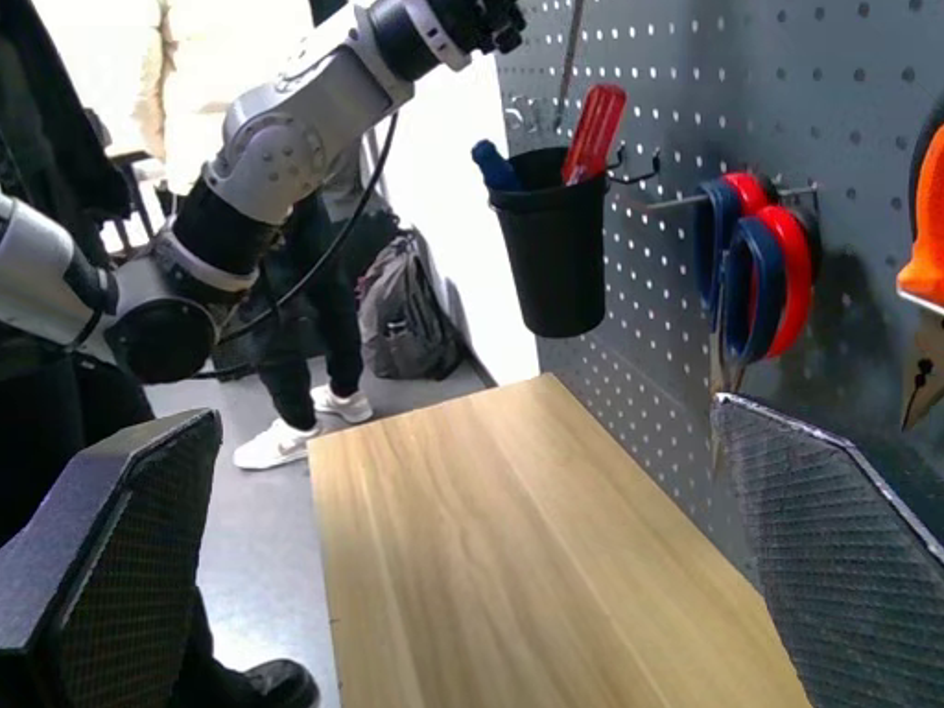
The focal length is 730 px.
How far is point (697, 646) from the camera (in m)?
0.45
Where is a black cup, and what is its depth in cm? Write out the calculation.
Location: (566, 295)
Endpoints: (506, 242), (601, 242)
Apparent size = 601 - 506 = 95 px
True size: about 6.1 cm
Depth = focal length * true size / apparent size = 730 * 6.1 / 95 = 46.9 cm
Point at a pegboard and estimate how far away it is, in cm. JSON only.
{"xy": [795, 58], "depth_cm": 32.5}
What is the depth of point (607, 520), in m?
0.57
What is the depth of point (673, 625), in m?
0.47
